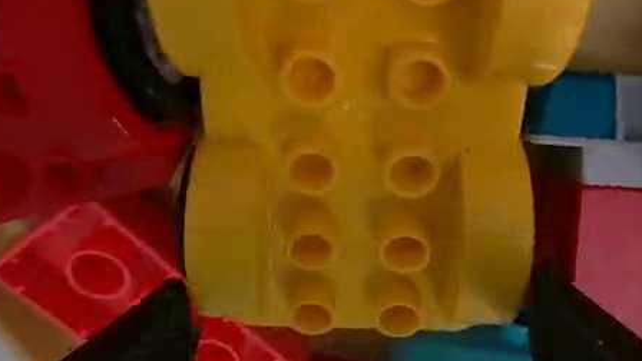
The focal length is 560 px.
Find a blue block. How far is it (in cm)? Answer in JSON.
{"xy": [573, 106], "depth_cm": 9.3}
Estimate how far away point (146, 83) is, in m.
0.08
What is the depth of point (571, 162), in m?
0.10
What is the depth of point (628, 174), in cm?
9.2
